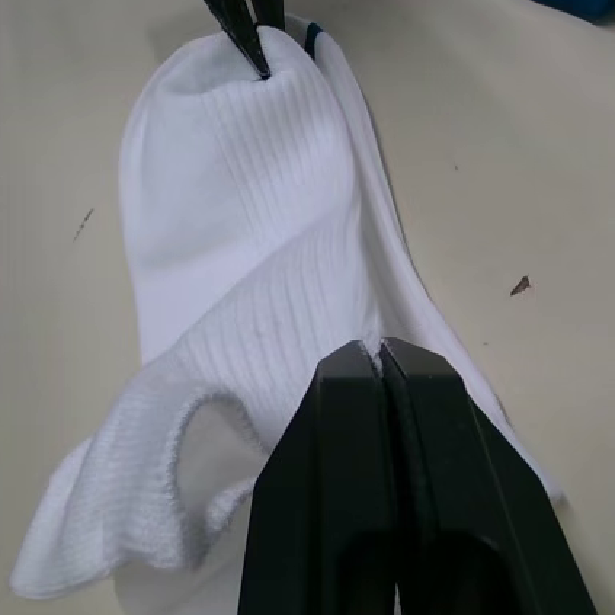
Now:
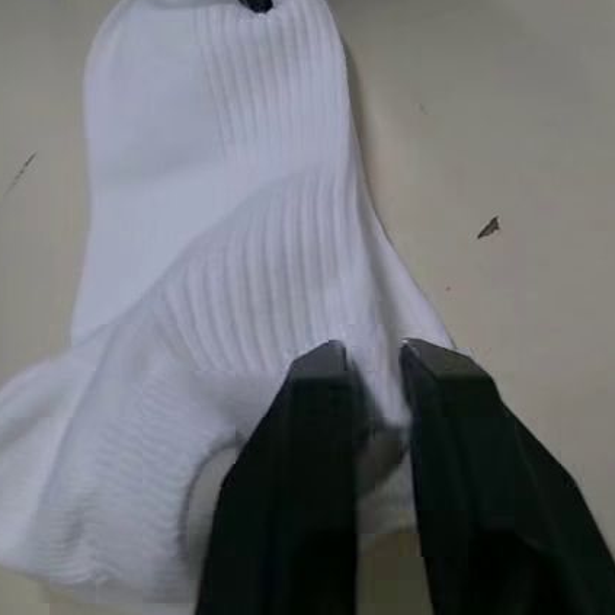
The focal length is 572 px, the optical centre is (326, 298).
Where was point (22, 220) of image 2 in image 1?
[87, 273]
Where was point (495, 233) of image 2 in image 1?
[526, 290]
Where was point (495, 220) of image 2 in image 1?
[525, 278]
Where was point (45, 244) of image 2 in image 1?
[110, 297]
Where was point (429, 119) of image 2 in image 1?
[460, 179]
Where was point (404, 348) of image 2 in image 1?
on the gripper
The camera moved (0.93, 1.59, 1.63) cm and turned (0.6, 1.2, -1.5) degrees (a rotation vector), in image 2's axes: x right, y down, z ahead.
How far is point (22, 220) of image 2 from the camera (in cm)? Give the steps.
In image 1: (87, 273)
Lens distortion: small
Without the rotation = (87, 273) rotated by (-0.6, -1.2, 1.5) degrees = (74, 272)
Parallax in x = 74 - 22 = 52 px
Pixels from centre = 74 - 326 = -252 px
Depth = (focal length · move right - pixels from centre · move ahead) / parallax = (572 · 0.93 - (-252) · 1.63) / 52 = (531.96 - (-410.76)) / 52 = 942.72 / 52 = 18.1 cm
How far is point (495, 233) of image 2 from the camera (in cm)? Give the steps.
In image 1: (526, 290)
Lens distortion: small
Without the rotation = (526, 290) rotated by (-0.6, -1.2, 1.5) degrees = (513, 301)
Parallax in y = 301 - 233 = 68 px
Pixels from centre = 301 - 298 = 3 px
Depth = (focal length · move down - pixels from centre · move ahead) / parallax = (572 · 1.59 - 3 · 1.63) / 68 = (909.48 - 4.89) / 68 = 904.59 / 68 = 13.3 cm
